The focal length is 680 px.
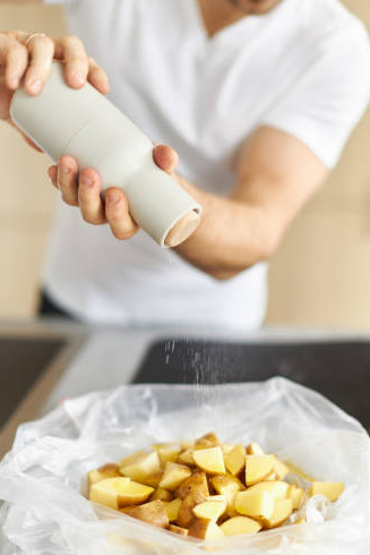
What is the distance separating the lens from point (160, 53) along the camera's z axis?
3.22ft

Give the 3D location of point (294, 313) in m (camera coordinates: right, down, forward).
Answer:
(0.30, 0.10, 1.84)

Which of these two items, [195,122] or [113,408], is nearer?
[113,408]

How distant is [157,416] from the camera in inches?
29.1

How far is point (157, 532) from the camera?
52 centimetres

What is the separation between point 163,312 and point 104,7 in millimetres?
497

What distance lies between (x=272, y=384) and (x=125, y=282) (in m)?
0.47

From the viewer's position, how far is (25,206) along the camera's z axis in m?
1.91

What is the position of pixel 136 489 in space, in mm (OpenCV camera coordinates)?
(-41, 178, 576)

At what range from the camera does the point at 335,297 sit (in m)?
1.83

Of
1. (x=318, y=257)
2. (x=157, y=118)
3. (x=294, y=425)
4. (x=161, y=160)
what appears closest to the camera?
(x=161, y=160)

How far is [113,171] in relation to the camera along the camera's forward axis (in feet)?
1.77

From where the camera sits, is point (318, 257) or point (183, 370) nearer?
point (183, 370)

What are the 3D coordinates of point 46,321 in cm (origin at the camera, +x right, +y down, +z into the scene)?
(-22, 7, 110)

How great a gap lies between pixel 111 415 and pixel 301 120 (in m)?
0.50

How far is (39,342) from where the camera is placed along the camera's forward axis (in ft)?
3.33

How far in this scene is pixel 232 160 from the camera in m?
1.03

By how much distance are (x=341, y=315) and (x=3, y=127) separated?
1.03 m

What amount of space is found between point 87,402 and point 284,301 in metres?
1.17

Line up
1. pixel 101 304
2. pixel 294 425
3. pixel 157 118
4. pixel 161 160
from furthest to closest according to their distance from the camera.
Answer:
pixel 101 304 > pixel 157 118 > pixel 294 425 > pixel 161 160

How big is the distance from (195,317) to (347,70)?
0.48 m

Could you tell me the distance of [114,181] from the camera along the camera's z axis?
0.54 m

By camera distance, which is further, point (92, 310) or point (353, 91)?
point (92, 310)
